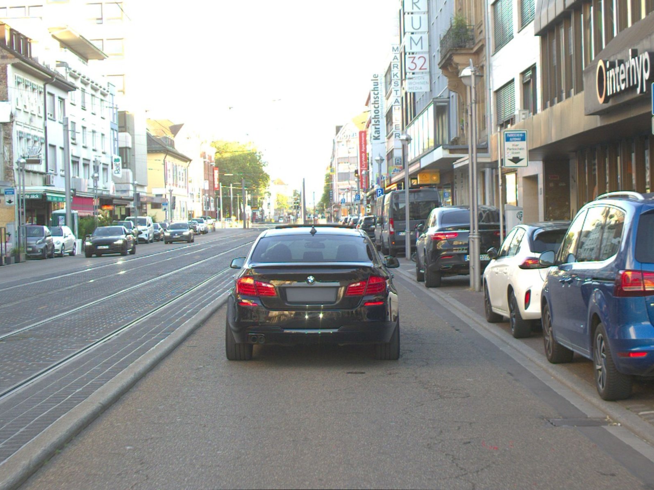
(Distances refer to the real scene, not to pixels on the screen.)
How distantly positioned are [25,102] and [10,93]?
0.97 metres

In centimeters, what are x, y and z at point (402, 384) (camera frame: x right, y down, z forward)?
(71, 131, 1322)

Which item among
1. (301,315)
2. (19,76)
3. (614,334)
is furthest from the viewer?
(19,76)

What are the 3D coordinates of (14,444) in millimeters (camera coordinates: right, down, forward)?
(-2083, 1317, 9315)

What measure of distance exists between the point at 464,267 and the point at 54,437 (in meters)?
20.1

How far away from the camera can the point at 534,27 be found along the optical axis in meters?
44.9

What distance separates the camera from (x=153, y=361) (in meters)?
14.4

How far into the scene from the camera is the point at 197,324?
62.8ft

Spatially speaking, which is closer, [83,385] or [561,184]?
[83,385]

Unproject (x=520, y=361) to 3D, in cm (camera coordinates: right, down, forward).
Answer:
(211, 126, 1525)

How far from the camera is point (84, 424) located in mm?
10159

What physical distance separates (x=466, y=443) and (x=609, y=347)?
2.57m

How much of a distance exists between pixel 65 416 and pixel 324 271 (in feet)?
13.6

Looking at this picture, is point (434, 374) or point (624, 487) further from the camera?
point (434, 374)

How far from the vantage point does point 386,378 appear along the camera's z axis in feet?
45.3

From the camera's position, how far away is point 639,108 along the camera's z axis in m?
22.6

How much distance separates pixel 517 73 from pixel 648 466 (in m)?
40.1

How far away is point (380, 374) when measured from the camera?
14024 millimetres

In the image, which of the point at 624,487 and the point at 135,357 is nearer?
the point at 624,487

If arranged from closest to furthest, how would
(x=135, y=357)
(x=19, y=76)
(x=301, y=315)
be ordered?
(x=301, y=315), (x=135, y=357), (x=19, y=76)

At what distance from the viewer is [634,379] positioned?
1140cm

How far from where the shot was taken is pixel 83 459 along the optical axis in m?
9.17

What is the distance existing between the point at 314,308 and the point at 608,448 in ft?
15.8
